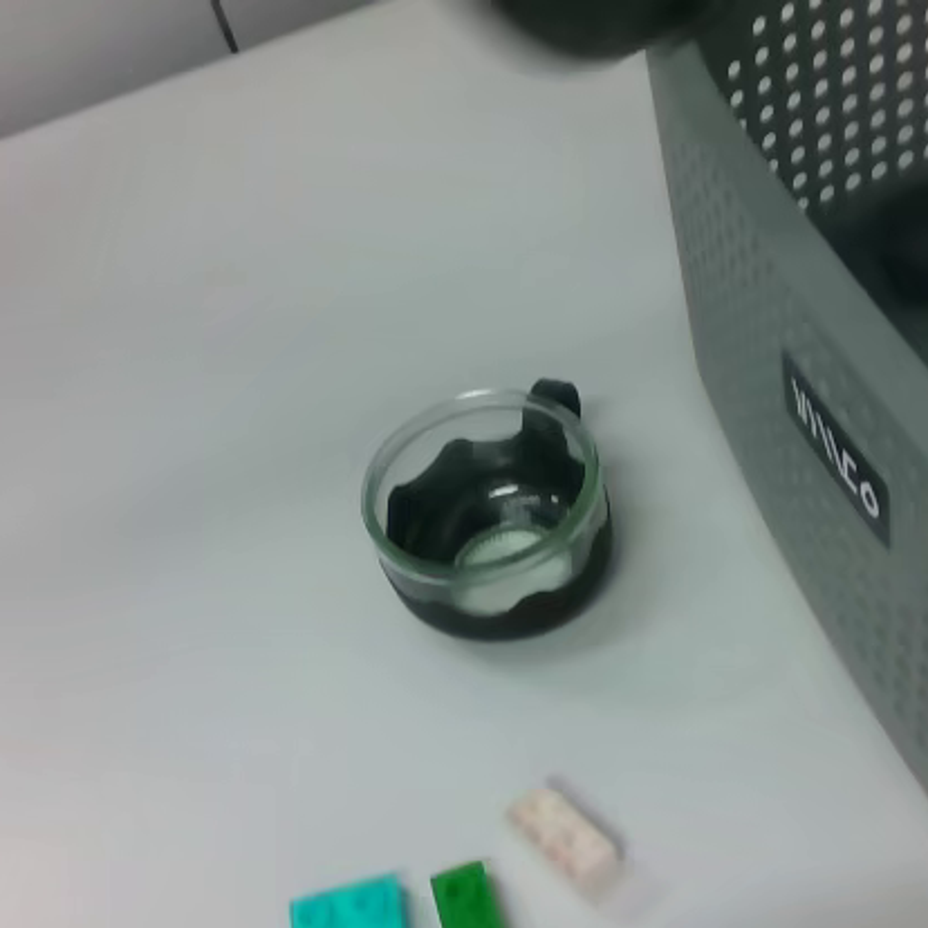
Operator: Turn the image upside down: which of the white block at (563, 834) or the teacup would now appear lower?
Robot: the teacup
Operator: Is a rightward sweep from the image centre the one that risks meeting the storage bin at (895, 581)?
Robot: yes
